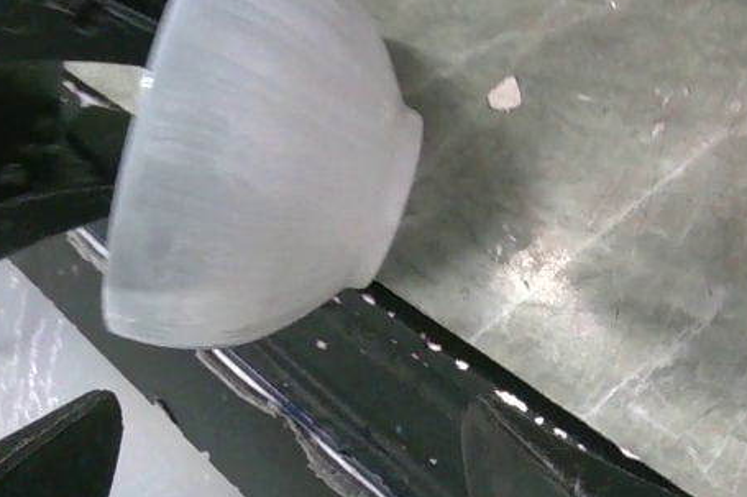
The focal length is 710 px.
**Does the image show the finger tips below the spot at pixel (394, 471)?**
no

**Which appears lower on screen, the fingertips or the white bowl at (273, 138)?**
the fingertips

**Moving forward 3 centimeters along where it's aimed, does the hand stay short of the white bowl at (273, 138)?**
yes

